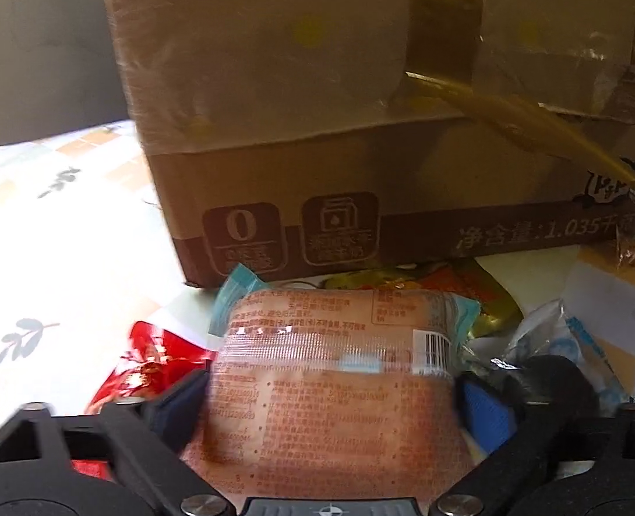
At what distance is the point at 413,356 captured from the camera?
0.136m

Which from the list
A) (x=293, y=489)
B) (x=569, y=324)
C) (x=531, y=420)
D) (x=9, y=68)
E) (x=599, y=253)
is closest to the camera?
(x=531, y=420)

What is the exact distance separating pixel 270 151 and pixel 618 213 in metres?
0.204

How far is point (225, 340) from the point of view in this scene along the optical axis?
149 mm

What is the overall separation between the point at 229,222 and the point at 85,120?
3.417ft

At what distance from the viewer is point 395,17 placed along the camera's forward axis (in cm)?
13.0

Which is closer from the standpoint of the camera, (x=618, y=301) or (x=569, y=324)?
(x=569, y=324)

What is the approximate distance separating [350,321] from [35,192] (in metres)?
0.304

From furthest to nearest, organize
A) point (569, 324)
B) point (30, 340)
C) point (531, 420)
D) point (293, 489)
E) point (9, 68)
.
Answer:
point (9, 68), point (30, 340), point (569, 324), point (293, 489), point (531, 420)

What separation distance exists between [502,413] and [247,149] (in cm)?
12.7

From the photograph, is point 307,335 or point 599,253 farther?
point 599,253

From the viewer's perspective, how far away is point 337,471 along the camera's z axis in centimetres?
11.3

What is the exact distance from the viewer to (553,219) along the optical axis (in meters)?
0.211

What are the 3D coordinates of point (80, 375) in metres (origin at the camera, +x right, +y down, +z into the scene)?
(-0.114, 0.055, 0.181)

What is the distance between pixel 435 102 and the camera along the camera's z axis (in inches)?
6.07

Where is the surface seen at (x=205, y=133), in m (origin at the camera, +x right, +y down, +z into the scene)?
(-0.042, -0.046, 0.154)

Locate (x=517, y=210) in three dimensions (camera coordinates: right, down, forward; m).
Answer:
(0.101, -0.025, 0.204)

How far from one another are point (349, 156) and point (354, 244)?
0.049m

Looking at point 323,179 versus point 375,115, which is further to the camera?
point 323,179

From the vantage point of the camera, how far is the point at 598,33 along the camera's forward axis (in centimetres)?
13.5

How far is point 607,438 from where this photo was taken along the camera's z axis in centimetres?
7.2

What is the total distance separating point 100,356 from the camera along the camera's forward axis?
0.190m

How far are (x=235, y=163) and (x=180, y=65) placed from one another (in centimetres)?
4.6
